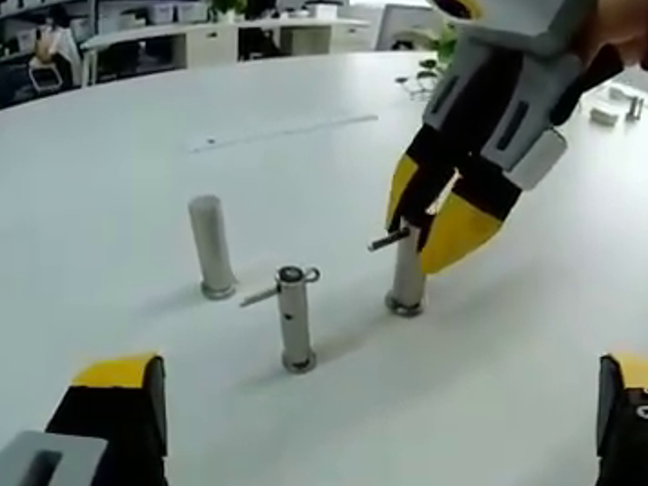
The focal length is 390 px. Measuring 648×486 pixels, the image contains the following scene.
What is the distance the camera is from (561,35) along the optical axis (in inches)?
4.99

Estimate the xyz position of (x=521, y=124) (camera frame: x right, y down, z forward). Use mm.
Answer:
(90, -53, 155)

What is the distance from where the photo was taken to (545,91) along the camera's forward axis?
0.473 ft

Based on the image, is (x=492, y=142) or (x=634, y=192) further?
(x=634, y=192)

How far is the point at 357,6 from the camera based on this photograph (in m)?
3.706

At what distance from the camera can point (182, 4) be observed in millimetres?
4047

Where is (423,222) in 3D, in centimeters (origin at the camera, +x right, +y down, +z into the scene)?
(5.5, -1.1, 21.0)

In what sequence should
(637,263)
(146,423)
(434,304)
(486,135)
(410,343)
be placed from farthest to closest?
(637,263) > (434,304) > (410,343) > (486,135) > (146,423)

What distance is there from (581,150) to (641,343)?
419mm

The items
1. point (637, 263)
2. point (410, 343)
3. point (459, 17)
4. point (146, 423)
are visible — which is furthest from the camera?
point (637, 263)

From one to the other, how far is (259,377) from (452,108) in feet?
0.592

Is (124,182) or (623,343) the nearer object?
(623,343)

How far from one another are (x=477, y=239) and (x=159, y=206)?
11.09 inches

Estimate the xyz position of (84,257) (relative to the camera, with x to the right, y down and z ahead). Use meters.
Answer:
(-0.195, 0.018, 0.272)

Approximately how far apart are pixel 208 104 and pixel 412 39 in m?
1.644

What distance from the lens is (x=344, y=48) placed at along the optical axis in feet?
10.141

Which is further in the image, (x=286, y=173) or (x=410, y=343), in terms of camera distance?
(x=286, y=173)

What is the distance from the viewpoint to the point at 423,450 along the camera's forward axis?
0.161 meters

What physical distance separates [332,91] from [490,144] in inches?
22.98

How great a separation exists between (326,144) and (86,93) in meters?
0.673

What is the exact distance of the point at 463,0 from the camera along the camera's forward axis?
0.133 metres

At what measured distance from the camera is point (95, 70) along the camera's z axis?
2800mm

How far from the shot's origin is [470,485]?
5.64 inches
